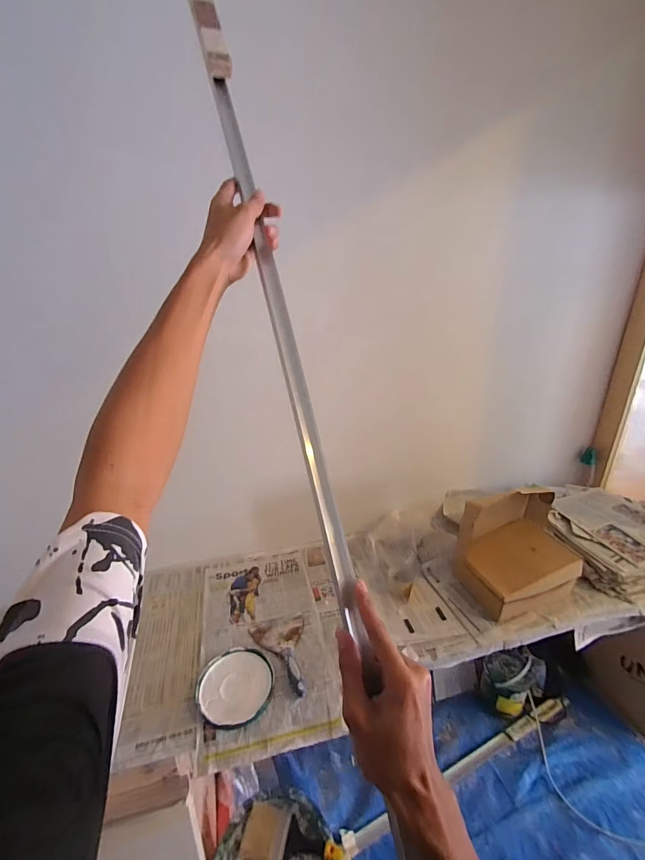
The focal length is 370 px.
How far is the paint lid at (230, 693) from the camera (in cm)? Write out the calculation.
Edge pixels: (236, 648), (235, 729)
Physical size ≈ 18.9 cm
Apparent size = sqrt((236 - 235)^2 + (729 - 648)^2) = 81 px
Distance from the camera = focal length * physical size / apparent size = 370 * 18.9 / 81 = 86.3 cm
